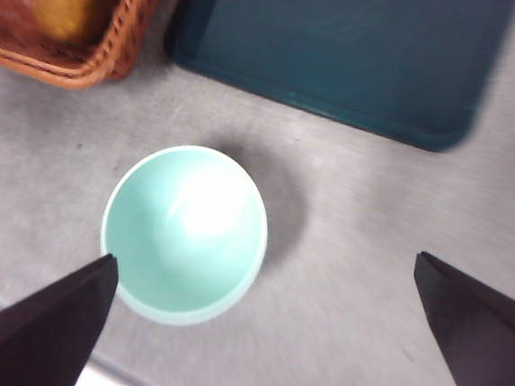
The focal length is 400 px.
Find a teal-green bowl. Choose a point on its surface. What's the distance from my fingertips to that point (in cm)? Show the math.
Where the fingertips would meet: at (269, 266), depth ≈ 12.3 cm
Teal-green bowl: at (183, 226), depth ≈ 33.5 cm
Forward = object depth - fingertip depth = 33.5 - 12.3 = 21.2 cm
Right of the fingertips ≈ -6.9 cm
Down from the fingertips ≈ 1.8 cm
Straight-line distance = sqrt(forward^2 + right^2 + down^2) = sqrt(21.2^2 + (-6.9)^2 + 1.8^2) = 22.4 cm
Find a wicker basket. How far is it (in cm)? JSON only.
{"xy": [8, 39], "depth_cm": 38.6}
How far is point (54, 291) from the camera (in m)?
0.097
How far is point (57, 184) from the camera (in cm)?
36.9
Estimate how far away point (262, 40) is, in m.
0.348
